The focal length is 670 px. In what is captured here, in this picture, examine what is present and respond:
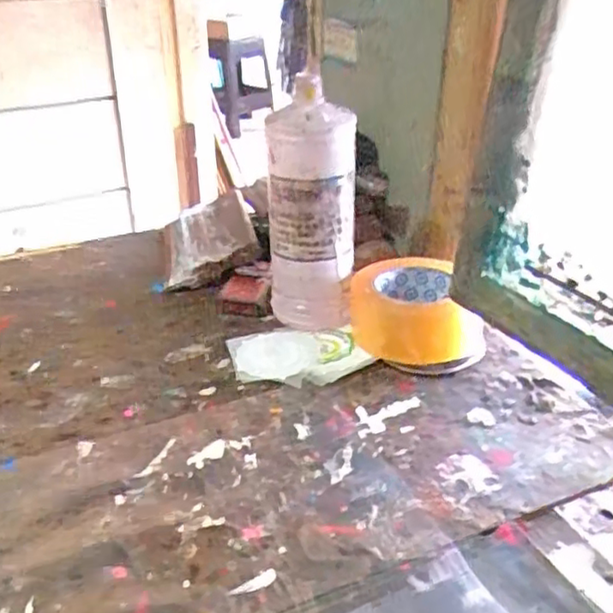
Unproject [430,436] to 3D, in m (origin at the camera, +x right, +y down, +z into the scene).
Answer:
(0.097, 0.102, 0.526)

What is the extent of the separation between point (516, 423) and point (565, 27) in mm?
295

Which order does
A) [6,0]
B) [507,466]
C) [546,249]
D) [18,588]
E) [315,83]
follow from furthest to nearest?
[6,0] > [315,83] > [507,466] > [546,249] > [18,588]

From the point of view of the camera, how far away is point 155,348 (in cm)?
63.9

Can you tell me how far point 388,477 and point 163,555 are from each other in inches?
6.59

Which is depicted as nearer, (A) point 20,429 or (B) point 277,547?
(B) point 277,547

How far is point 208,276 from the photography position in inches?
29.16

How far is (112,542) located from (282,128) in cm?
34.8

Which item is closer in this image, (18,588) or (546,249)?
(18,588)

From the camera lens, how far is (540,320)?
18.26 inches

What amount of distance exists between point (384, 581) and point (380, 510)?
57 mm

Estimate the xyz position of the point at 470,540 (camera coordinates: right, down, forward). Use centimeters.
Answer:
(10.8, 15.4, 44.1)

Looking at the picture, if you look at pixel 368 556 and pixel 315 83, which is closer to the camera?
pixel 368 556

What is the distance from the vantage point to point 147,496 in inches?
18.67

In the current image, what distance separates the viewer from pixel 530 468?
49.5cm

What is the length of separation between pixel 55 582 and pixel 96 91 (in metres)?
1.20

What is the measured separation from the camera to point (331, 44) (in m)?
0.82

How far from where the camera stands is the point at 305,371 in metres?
0.60

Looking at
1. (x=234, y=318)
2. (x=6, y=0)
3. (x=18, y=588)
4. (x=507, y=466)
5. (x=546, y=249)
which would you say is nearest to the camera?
(x=18, y=588)

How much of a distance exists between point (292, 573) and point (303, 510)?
0.05m

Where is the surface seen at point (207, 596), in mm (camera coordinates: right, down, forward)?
(-60, 175, 406)

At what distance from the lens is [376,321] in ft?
2.06

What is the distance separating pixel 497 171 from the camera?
1.604 feet
